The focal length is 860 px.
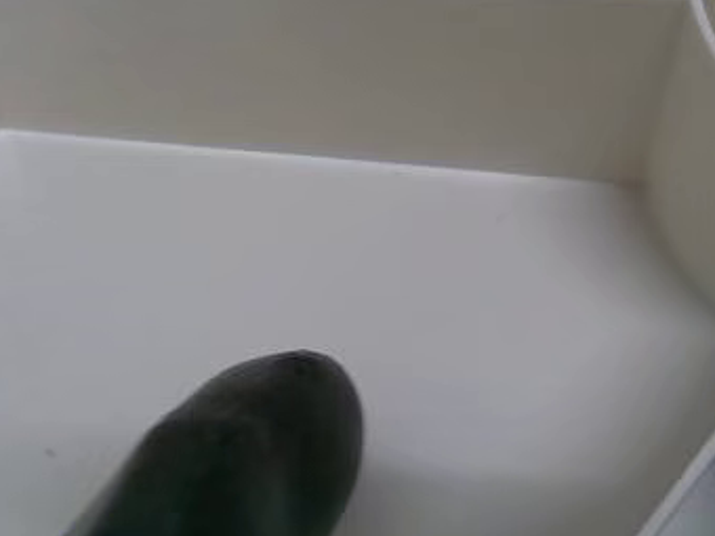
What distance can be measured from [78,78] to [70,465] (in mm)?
65

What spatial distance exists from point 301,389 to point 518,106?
0.187ft

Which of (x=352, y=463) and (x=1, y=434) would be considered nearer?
(x=352, y=463)

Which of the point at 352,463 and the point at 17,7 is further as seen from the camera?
the point at 17,7

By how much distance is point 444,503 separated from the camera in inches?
4.00

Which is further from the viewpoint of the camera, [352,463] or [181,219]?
[181,219]

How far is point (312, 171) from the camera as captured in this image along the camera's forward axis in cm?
14.4

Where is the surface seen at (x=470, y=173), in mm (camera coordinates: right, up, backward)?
(18, 15, -136)

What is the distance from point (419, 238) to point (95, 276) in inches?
1.97

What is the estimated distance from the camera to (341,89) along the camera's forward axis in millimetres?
131

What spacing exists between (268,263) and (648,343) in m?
0.06

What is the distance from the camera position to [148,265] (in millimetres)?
138

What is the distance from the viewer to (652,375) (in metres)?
0.11

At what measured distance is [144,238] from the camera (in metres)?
0.14

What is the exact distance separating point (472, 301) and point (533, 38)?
3.7 centimetres

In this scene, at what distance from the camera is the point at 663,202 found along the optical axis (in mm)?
123

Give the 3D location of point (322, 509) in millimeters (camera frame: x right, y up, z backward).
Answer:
(-3, -24, -84)

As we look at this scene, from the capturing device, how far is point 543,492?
3.95 inches

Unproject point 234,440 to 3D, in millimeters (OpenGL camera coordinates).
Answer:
(-10, -14, -73)

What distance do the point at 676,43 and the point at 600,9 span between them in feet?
0.03

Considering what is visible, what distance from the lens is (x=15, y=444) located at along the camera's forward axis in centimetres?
12.0
